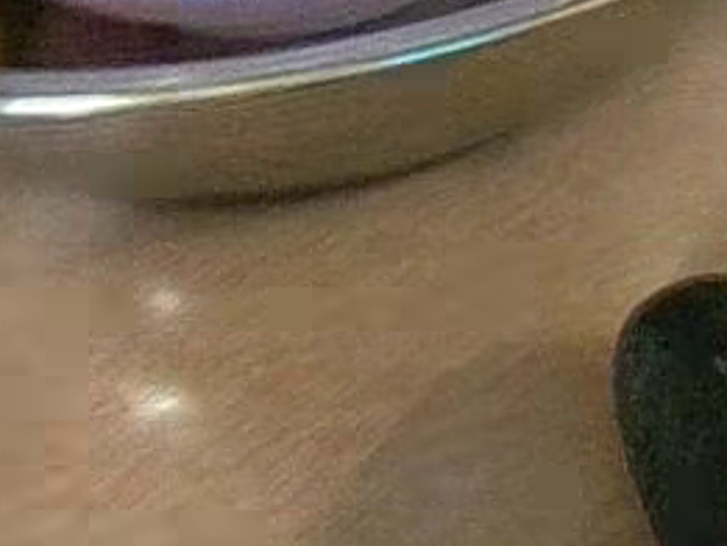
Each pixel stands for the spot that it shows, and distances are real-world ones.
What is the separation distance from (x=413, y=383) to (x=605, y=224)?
1.25 inches

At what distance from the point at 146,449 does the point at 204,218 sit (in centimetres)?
3.5

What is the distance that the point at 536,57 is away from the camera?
0.116m

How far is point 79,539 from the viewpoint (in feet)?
0.362

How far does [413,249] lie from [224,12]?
36 mm

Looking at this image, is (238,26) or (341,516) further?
(238,26)

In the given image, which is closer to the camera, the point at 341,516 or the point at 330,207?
the point at 341,516

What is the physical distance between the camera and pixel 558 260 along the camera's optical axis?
0.432 ft

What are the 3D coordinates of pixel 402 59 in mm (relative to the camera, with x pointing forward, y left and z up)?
(107, -3, 20)

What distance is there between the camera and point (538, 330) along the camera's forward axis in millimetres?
125

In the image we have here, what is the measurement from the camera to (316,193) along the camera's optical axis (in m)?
0.142

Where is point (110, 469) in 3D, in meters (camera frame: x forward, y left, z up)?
(0.116, 0.027, -0.021)

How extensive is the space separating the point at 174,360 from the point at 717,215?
0.211ft

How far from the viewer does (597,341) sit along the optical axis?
0.123m

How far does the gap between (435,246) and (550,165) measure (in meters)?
0.019

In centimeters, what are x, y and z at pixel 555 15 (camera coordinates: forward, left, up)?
(10.9, -1.8, 2.4)

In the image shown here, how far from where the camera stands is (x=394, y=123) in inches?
4.73

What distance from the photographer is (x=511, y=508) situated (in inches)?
4.32

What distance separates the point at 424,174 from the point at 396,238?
0.039 ft

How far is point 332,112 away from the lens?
0.114m
